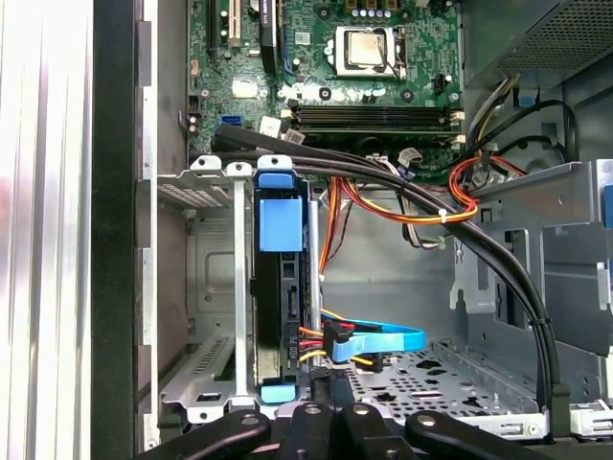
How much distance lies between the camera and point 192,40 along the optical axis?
328mm

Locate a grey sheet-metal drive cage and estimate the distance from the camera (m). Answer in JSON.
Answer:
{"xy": [215, 288], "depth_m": 0.335}

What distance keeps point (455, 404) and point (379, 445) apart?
0.153 metres

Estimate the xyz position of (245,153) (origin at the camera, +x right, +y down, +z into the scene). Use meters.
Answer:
(-0.043, -0.056, 0.263)

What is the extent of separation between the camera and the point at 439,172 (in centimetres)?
33.8

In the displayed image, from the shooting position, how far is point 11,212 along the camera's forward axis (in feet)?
1.088

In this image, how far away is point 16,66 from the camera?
0.338m

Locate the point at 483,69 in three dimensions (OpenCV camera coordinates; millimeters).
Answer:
(152, -142, 323)

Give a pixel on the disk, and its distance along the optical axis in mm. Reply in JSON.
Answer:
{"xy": [283, 298], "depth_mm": 192}

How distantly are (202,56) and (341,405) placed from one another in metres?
0.312

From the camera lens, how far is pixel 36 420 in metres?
0.327

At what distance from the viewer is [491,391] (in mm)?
234

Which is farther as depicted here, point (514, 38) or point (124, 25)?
point (514, 38)

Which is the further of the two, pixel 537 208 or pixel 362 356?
pixel 537 208

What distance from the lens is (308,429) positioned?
0.103 metres

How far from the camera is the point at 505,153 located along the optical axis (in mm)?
354

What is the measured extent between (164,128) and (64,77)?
0.167 m

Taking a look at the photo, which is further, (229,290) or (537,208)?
(229,290)

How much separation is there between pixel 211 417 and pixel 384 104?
28.2cm
